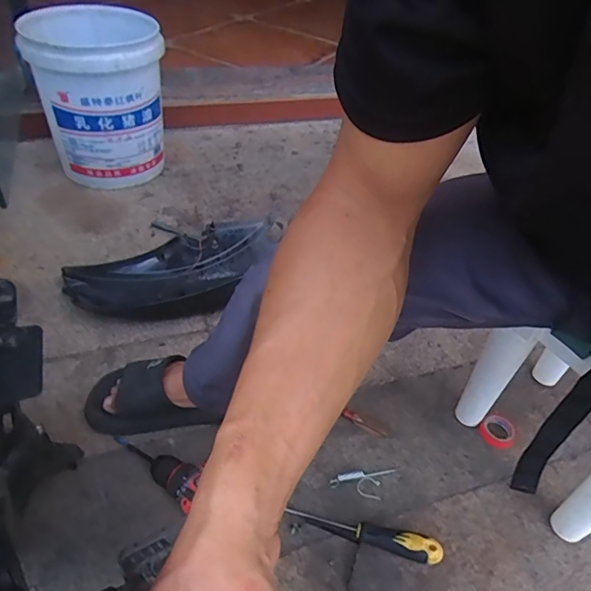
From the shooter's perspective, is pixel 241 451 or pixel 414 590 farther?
pixel 414 590

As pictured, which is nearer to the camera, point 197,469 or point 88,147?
point 197,469

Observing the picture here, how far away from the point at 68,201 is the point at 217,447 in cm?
97.4

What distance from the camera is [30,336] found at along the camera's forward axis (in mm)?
368

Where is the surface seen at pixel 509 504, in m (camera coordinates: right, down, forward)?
(0.304, 0.298, 0.687)

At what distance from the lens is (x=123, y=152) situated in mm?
1090

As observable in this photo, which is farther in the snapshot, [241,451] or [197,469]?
[197,469]

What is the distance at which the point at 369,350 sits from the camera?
0.294 meters

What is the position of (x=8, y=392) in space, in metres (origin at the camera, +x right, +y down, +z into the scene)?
(-0.227, 0.077, 0.379)

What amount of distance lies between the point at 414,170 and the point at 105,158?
969 millimetres

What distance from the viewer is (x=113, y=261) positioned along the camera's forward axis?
942mm

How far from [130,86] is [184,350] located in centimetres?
57.8

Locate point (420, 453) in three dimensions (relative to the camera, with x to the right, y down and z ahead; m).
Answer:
(0.191, 0.242, 0.740)

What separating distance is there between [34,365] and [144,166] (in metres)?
0.868

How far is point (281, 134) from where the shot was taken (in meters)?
1.437

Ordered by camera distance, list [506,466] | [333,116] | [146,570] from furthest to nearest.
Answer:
[333,116], [506,466], [146,570]

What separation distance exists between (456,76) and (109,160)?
39.88 inches

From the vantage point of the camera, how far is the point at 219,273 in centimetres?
96.3

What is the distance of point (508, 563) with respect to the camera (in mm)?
631

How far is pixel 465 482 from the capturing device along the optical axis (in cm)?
70.6

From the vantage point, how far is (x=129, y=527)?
61.2 centimetres

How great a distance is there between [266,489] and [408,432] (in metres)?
0.573

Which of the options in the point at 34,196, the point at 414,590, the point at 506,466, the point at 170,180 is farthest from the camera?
the point at 170,180
